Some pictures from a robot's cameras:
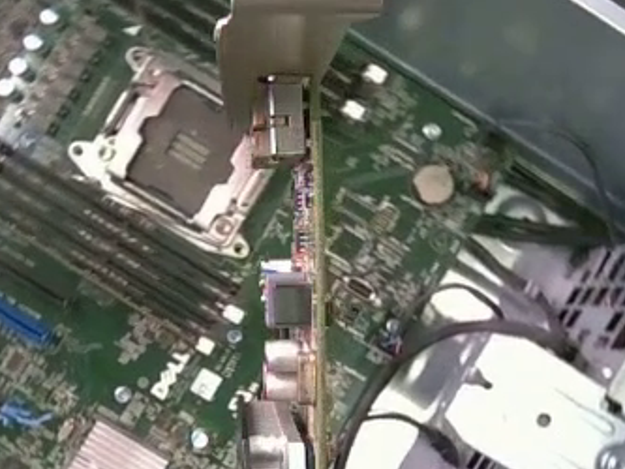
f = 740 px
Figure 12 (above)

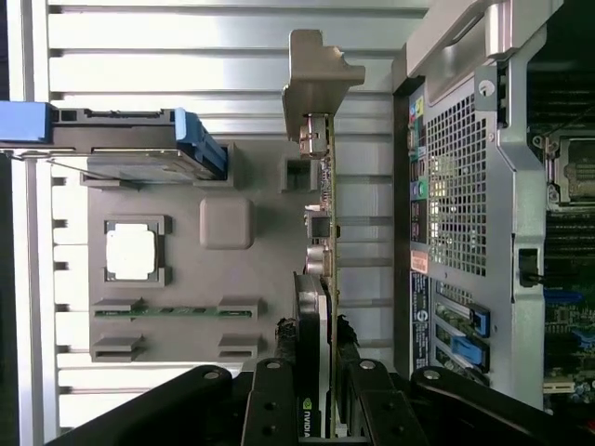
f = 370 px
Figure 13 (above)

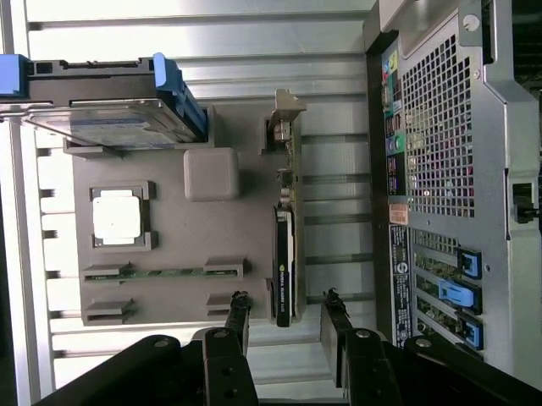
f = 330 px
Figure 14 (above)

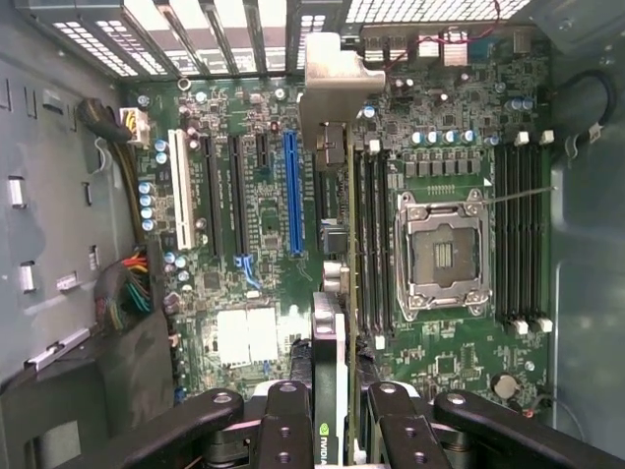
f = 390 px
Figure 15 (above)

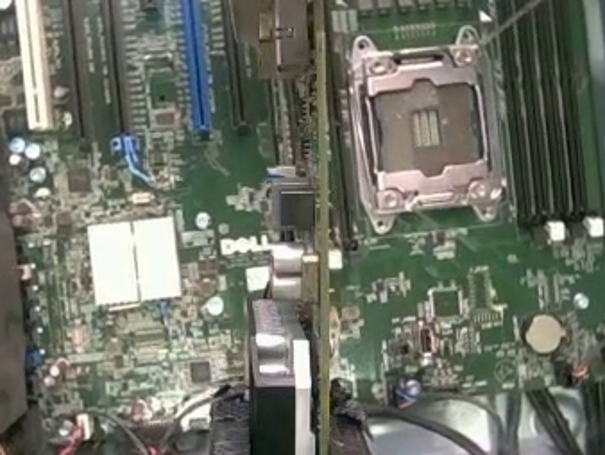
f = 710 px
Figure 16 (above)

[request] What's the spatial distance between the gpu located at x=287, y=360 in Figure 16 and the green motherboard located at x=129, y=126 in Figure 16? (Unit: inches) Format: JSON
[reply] {"result_in": 9.8}
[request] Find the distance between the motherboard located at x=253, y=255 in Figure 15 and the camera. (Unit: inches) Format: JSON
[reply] {"result_in": 11.8}
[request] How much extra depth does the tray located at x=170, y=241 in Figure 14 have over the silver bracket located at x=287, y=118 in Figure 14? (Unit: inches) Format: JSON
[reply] {"result_in": 3.4}
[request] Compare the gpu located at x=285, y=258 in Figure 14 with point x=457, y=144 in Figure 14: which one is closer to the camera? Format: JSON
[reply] {"result": "point x=457, y=144 in Figure 14"}
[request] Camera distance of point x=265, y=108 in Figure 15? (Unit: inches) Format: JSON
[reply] {"result_in": 11.4}
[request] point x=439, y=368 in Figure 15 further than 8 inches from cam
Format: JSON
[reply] {"result": true}
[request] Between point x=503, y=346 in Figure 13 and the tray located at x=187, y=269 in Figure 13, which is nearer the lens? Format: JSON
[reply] {"result": "point x=503, y=346 in Figure 13"}
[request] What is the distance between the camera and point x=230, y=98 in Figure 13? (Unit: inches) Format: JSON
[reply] {"result_in": 13.6}
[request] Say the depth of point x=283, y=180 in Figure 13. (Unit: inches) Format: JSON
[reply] {"result_in": 11.9}
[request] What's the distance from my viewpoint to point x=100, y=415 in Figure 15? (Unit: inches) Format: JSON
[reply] {"result_in": 7.1}
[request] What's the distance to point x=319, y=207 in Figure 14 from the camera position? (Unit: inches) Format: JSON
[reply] {"result_in": 13.0}
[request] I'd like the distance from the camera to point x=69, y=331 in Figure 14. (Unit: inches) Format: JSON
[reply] {"result_in": 12.9}
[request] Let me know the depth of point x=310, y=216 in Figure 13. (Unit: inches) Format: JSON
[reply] {"result_in": 6.0}
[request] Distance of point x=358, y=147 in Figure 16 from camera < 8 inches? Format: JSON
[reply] {"result": false}
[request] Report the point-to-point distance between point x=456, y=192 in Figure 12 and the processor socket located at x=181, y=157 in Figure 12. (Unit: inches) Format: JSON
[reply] {"result_in": 5.5}
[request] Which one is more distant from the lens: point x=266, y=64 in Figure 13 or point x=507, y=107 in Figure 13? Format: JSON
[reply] {"result": "point x=266, y=64 in Figure 13"}
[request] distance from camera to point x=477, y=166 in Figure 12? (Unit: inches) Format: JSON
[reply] {"result_in": 15.3}
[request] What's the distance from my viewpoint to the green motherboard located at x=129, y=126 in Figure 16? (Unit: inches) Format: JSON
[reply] {"result_in": 14.1}
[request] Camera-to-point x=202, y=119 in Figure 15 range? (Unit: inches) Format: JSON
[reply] {"result_in": 11.3}
